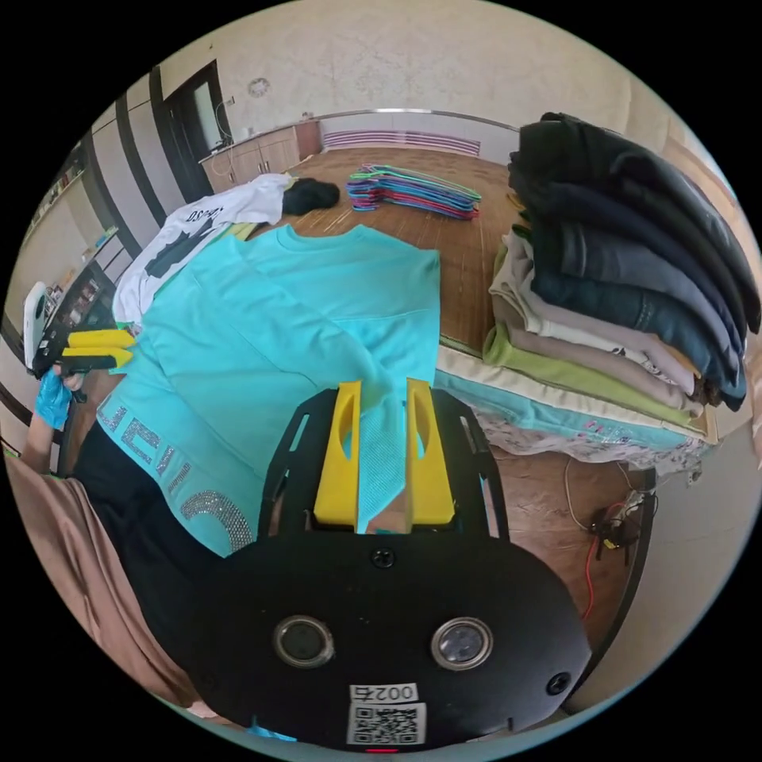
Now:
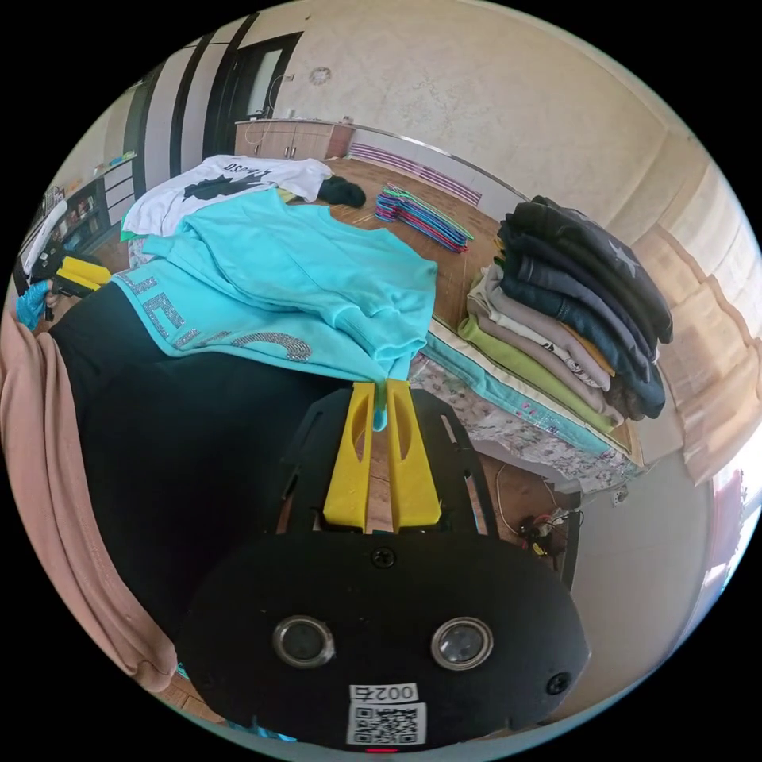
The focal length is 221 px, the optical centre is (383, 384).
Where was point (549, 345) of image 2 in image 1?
[619, 350]
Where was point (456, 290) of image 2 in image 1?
[475, 280]
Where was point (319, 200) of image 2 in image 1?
[285, 217]
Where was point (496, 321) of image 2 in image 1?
[537, 331]
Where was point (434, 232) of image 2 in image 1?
[431, 204]
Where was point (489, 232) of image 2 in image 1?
[501, 180]
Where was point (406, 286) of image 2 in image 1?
[396, 310]
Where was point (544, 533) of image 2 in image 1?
[617, 524]
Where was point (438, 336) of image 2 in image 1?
[454, 373]
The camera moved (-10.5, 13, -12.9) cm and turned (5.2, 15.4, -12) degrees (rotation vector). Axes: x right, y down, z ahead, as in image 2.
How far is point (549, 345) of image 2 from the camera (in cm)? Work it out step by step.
In image 1: (619, 350)
Lens distortion: too large to triangulate
Estimated depth ≈ 42.5 cm
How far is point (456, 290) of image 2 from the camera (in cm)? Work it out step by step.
In image 1: (475, 280)
Lens distortion: too large to triangulate
Estimated depth ≈ 59.1 cm
